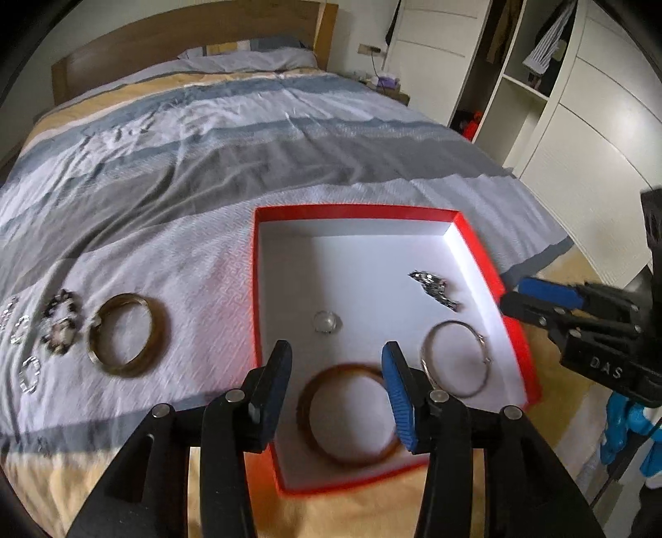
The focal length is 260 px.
Prompt: What distance is there between the point at (322,320) and the point at (316,324)? Report lengths in centimetres.
Response: 0.5 centimetres

Prompt: What distance is there between the point at (485,316) and the point at (301,107)?
[a] 56.6 centimetres
[b] 109.7 centimetres
[c] 15.1 centimetres
[d] 29.2 centimetres
Response: a

Prompt: What distance is there between the point at (146,315) and the point at (372,356)?
[a] 54.2 centimetres
[b] 31.6 centimetres
[c] 18.4 centimetres
[d] 92.9 centimetres
Response: c

Prompt: depth check: the point at (146,315) vs the point at (301,107), which is farther
[a] the point at (301,107)
[b] the point at (146,315)
Response: a

Prompt: What's the camera depth reading for the point at (316,324)?
[a] 12.3 centimetres
[b] 18.9 centimetres
[c] 28.9 centimetres
[d] 8.1 centimetres
Response: b

Prompt: distance camera the point at (372,356)
[a] 18.2 centimetres
[b] 36.3 centimetres
Response: a

